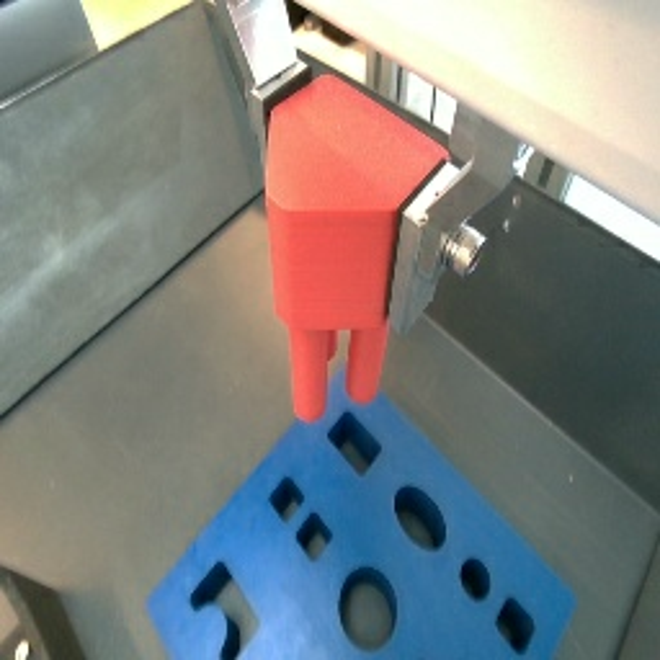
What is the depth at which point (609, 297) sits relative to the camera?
0.312 m

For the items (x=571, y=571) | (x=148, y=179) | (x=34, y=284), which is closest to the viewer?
(x=571, y=571)

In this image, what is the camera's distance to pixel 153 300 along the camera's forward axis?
1.650 feet

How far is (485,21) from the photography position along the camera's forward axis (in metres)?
0.065

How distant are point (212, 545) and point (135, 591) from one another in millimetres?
96

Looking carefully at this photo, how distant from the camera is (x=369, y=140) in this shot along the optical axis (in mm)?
122

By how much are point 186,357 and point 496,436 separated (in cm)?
34.1

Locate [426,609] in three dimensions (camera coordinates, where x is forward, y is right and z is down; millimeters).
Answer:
(292, 76, 154)

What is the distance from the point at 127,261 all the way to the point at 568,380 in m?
0.495

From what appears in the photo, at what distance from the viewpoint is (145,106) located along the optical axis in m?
0.487

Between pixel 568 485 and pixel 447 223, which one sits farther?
pixel 568 485

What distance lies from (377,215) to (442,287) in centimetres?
34.9

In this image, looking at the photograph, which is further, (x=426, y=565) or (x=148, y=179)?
(x=148, y=179)

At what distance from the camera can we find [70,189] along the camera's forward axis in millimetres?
456

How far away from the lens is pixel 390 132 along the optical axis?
12.4 cm

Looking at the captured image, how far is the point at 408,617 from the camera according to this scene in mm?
291

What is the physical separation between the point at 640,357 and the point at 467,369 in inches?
6.12

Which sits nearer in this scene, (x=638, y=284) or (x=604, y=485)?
(x=638, y=284)

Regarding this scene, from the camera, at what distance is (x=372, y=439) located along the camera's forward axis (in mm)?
359

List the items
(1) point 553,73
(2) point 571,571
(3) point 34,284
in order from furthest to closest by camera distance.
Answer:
(3) point 34,284 > (2) point 571,571 > (1) point 553,73

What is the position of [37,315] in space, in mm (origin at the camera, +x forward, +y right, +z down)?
(448, -321, -12)

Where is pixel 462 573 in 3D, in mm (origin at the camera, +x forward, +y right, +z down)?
(327, 115, 150)
